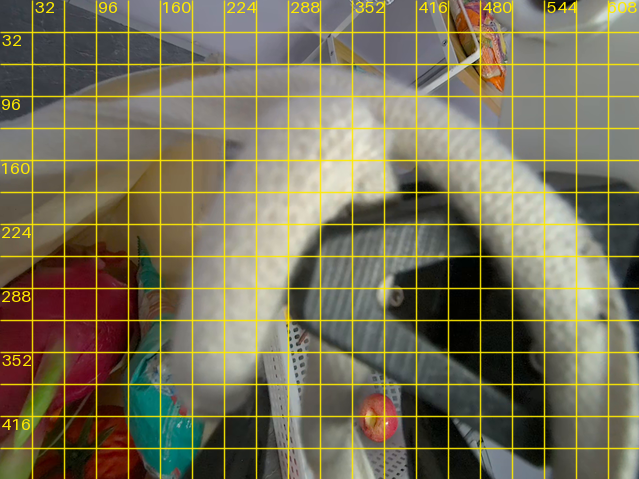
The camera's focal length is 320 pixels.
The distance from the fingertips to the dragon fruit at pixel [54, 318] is 0.21 m.
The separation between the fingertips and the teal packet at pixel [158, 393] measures 0.16 m.
